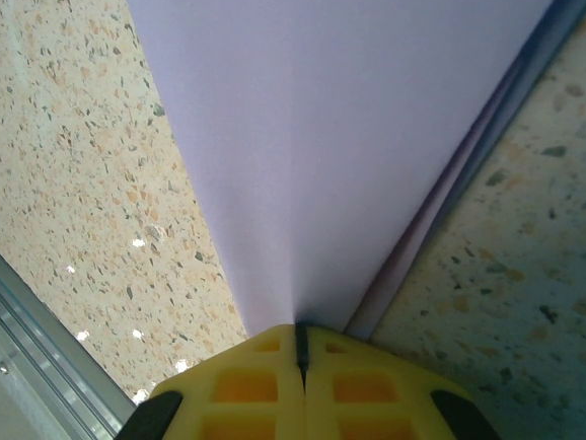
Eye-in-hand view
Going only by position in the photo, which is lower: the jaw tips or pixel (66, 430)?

pixel (66, 430)

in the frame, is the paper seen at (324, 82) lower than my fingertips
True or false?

false

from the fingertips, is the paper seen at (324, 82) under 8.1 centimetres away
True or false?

true

